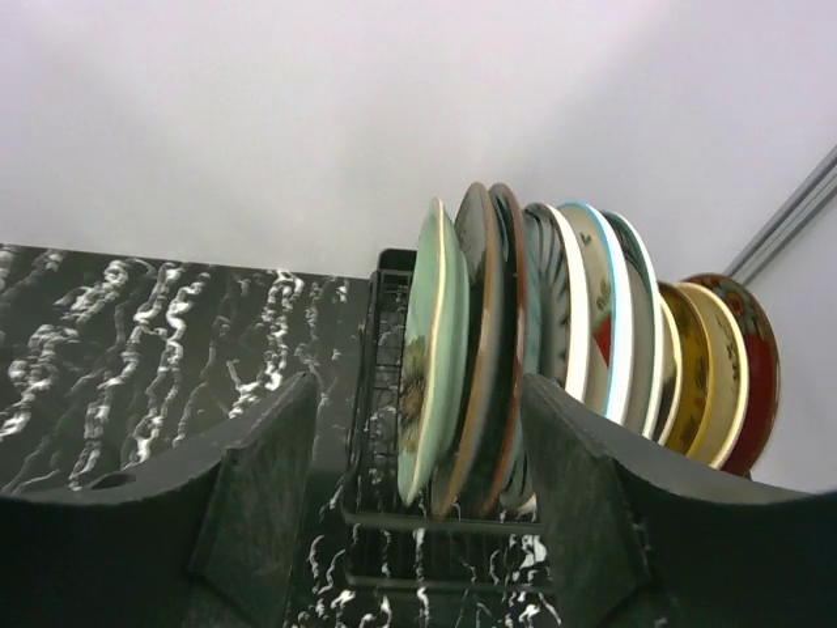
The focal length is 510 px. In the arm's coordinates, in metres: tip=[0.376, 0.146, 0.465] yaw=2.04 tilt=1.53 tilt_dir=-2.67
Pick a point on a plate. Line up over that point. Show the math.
Plate: pixel (437, 306)
Where the gripper would land: (393, 616)
Error right in the image ≈ 0.013 m
Error up in the image ≈ 0.091 m
Image right, in the arm's axes = (cos(yaw), sin(yaw)) = (cos(2.04), sin(2.04)) = (-0.452, 0.892)
Image up, in the arm's axes = (-sin(yaw), cos(yaw)) = (-0.892, -0.452)
Move = error right * image right + error up * image up = 0.013 * (-0.452, 0.892) + 0.091 * (-0.892, -0.452) = (-0.087, -0.030) m
Target = tip + move = (0.376, 0.146) + (-0.087, -0.030) = (0.289, 0.116) m
Length of the move = sqrt((-0.087)^2 + (-0.030)^2) = 0.092 m
Lined up already (within 0.02 m)? 0.092 >= 0.02, so no
